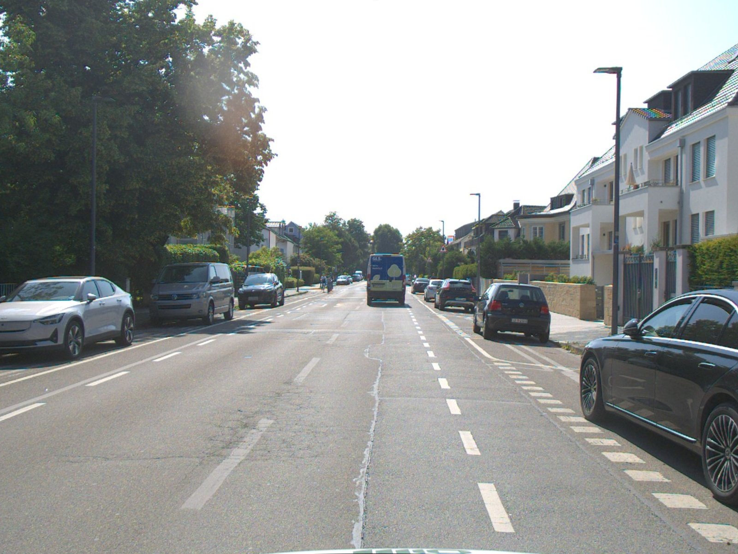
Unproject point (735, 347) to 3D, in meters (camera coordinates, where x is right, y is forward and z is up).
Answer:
(2.76, 5.60, -0.51)

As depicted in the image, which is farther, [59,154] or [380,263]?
[380,263]

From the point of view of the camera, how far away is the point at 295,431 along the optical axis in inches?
291

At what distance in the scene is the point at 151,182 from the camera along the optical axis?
85.4ft

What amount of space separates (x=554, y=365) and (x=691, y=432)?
7.12 metres

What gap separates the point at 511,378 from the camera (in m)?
11.5

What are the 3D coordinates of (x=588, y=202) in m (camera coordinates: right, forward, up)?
(14.86, 50.22, 4.81)

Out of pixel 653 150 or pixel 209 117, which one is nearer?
pixel 209 117

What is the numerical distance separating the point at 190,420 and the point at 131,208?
19.9 metres

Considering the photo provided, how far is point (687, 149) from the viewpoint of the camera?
33268 millimetres

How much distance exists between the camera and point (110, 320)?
15450mm

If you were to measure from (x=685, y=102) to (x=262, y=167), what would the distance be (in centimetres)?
2090

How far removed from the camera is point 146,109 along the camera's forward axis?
29125 millimetres

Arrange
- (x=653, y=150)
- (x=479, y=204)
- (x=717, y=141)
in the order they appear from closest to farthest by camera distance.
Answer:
(x=717, y=141) < (x=653, y=150) < (x=479, y=204)

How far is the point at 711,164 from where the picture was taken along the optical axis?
102 ft

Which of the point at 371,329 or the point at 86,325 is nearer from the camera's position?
the point at 86,325

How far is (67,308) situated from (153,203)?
556 inches

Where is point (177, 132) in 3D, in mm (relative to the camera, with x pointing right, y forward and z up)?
(-7195, 28051, 5187)

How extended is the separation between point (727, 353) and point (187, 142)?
25.2 m

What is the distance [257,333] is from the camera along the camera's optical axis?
1968cm

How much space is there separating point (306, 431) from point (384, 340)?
10.3 m

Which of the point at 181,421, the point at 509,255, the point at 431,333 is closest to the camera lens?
the point at 181,421

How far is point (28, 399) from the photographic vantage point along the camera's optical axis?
9159 mm
